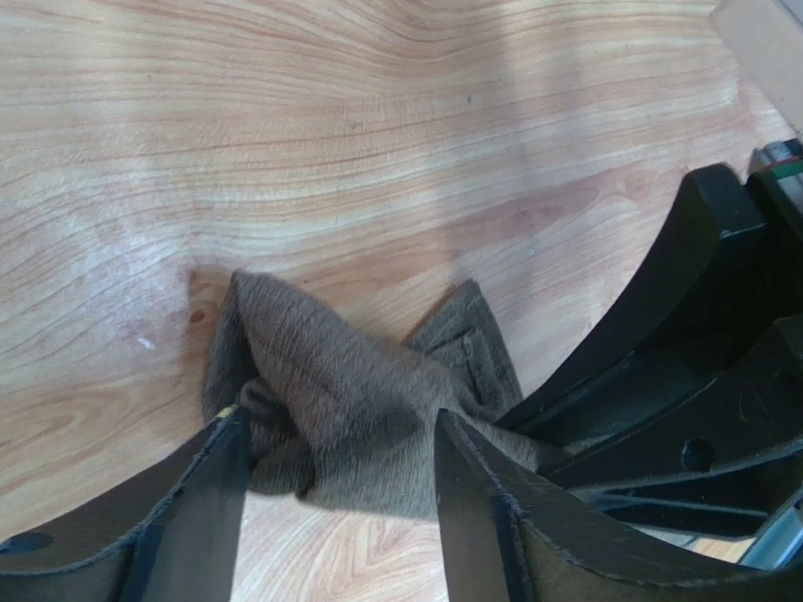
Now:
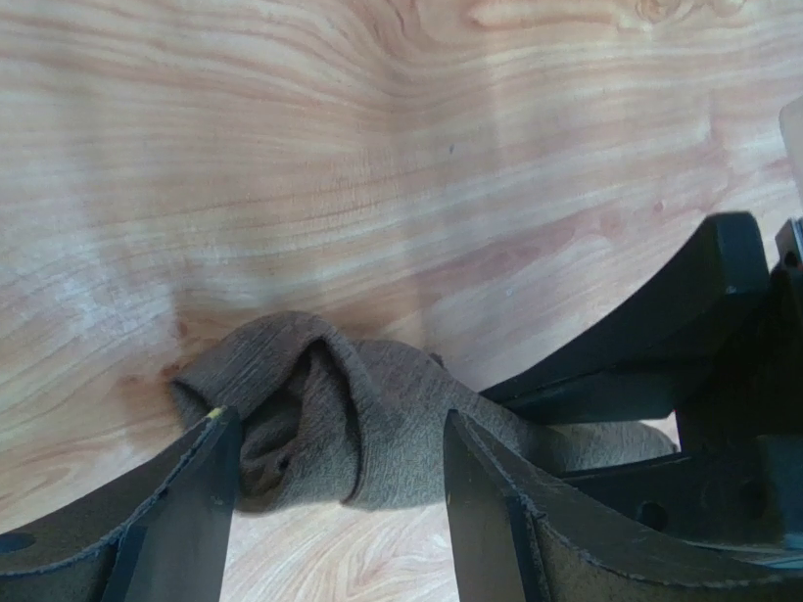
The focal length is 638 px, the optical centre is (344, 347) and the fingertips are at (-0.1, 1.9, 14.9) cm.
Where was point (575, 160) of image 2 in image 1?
[597, 117]
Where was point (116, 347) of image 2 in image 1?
[121, 289]
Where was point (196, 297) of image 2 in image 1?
[204, 240]
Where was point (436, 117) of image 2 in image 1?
[453, 65]
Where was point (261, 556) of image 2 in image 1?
[277, 518]
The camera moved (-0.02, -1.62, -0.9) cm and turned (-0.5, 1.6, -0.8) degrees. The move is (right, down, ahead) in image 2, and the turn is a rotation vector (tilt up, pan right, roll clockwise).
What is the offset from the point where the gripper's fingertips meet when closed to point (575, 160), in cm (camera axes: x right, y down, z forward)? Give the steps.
Same point in image 1: (597, 117)
Lens distortion: small
Without the rotation = (597, 117) rotated by (0.5, -1.6, 0.8) degrees = (581, 117)
Shift in y = 117 - 160 = -43 px
Pixels from centre = 117 - 347 = -230 px
Depth = (focal length * move down - pixels from centre * move ahead) / shift = (638 * (-1.62) - (-230) * (-0.9)) / (-43) = (-1033.56 - 207) / (-43) = -1240.56 / (-43) = 28.9 cm
Right of the camera = (x - centre x) * depth / focal length = (575 - 344) * 28.9 / 638 = 10.5 cm
Down from the camera = (y - centre y) * depth / focal length = (160 - 347) * 28.9 / 638 = -8.5 cm
Offset = (right, down, depth) - fingertips = (10.5, -8.5, 28.9) - (-0.1, 1.9, 14.9) = (10.6, -10.4, 14.0) cm
Between the fingers? no
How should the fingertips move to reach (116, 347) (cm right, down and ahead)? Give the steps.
Same point in image 1: (121, 289)
Lens distortion: small
Without the rotation = (121, 289) rotated by (0.5, -1.6, 0.8) degrees = (101, 279)
Shift in y = 279 - 347 = -68 px
Pixels from centre = 279 - 347 = -68 px
Depth = (focal length * move down - pixels from centre * move ahead) / shift = (638 * (-1.62) - (-68) * (-0.9)) / (-68) = (-1033.56 - 61.2) / (-68) = -1094.76 / (-68) = 16.1 cm
Right of the camera = (x - centre x) * depth / focal length = (116 - 344) * 16.1 / 638 = -5.8 cm
Down from the camera = (y - centre y) * depth / focal length = (347 - 347) * 16.1 / 638 = 0.0 cm
Offset = (right, down, depth) - fingertips = (-5.8, 0.0, 16.1) - (-0.1, 1.9, 14.9) = (-5.7, -1.9, 1.2) cm
Between the fingers? no
